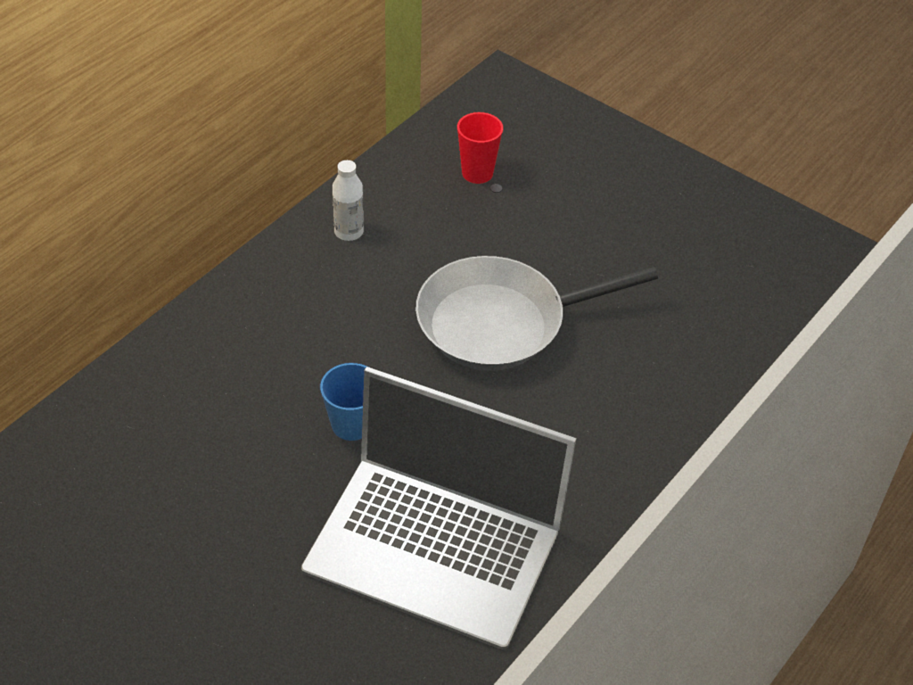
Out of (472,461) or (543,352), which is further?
(543,352)

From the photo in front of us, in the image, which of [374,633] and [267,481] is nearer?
[374,633]

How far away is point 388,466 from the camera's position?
2198mm

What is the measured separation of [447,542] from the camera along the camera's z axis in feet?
6.967

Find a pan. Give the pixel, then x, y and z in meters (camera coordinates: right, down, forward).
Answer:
[499, 309], at (0.072, -0.054, 2.443)

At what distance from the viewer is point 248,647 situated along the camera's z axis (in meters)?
2.013

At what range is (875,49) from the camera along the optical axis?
442.5cm

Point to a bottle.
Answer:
(348, 202)

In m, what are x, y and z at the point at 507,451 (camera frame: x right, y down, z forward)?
(0.073, 0.155, 2.075)

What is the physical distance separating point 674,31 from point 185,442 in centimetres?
269.3

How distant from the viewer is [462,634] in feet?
6.677

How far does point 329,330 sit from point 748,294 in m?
0.713

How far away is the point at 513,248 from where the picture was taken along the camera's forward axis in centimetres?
254.6

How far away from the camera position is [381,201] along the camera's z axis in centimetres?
261.5

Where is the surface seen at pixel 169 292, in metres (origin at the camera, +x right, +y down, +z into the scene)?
(-0.581, -0.100, 2.965)

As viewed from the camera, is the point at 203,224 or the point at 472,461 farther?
the point at 203,224

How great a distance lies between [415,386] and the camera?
6.779 feet

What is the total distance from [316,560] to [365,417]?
21.9 centimetres

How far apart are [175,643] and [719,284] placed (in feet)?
3.605
